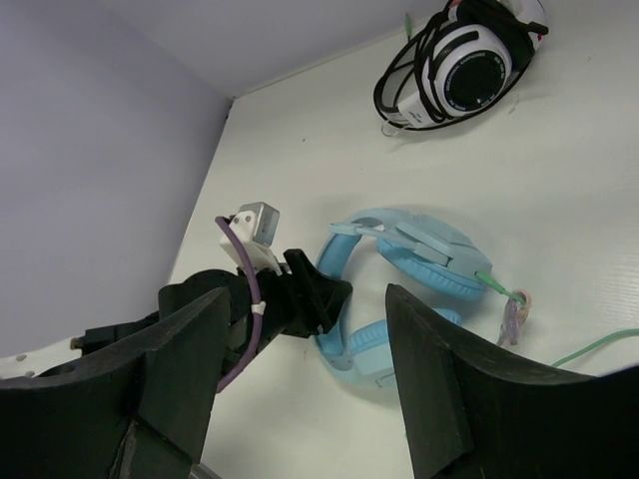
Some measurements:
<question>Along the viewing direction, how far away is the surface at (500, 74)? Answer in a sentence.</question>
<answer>The camera is separated from the surface at (500, 74) by 0.408 m.</answer>
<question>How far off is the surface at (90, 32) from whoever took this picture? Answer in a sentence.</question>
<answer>The camera sees the surface at (90, 32) at a depth of 0.761 m.</answer>
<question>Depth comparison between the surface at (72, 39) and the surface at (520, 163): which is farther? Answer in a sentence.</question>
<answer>Of the two, the surface at (72, 39) and the surface at (520, 163), the farther is the surface at (72, 39).</answer>
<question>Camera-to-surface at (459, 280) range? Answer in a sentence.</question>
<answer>The photo places the surface at (459, 280) at a depth of 0.340 m.</answer>
